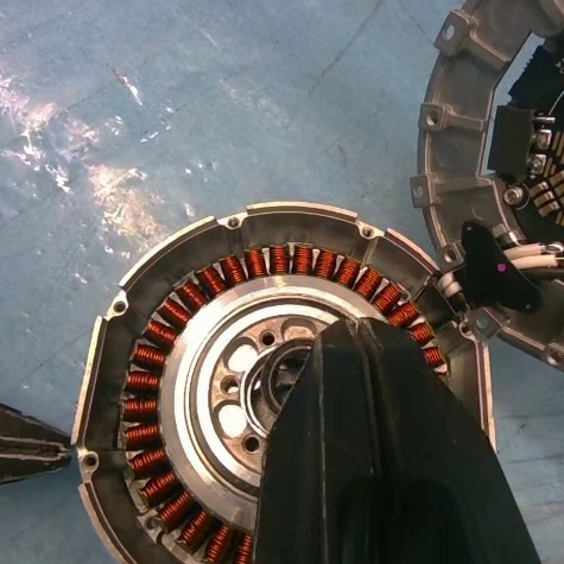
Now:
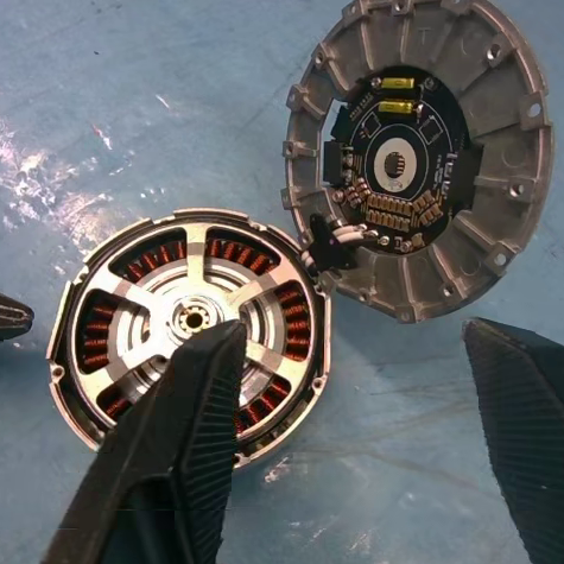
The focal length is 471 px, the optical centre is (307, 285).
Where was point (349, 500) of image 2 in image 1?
out of view
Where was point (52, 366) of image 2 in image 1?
[81, 453]
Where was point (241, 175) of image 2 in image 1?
[321, 144]
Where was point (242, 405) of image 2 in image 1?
hidden
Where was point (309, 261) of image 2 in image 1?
[453, 289]
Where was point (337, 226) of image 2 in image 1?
[511, 243]
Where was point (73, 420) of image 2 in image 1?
[117, 548]
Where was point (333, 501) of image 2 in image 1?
out of view
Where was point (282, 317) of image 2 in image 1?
hidden
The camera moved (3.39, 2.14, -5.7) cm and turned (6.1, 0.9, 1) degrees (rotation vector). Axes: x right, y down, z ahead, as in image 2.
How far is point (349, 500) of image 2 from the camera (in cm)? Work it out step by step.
Match in image 1: out of view, so can't triangulate
Depth ≈ 17.4 cm
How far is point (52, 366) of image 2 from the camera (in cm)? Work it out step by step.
Match in image 1: (81, 453)
Lens distortion: small
Corrected for the turn = (81, 453) rotated by (-6.1, -0.9, -1) degrees = (65, 518)
Disparity in y = 518 - 366 = 152 px
Pixels from centre = 518 - 285 = 233 px
Depth = (focal length * move down - pixels from centre * move ahead) / disparity = (471 * 2.14 - 233 * (-5.7)) / 152 = (1007.94 - (-1328.1)) / 152 = 2336.04 / 152 = 15.4 cm
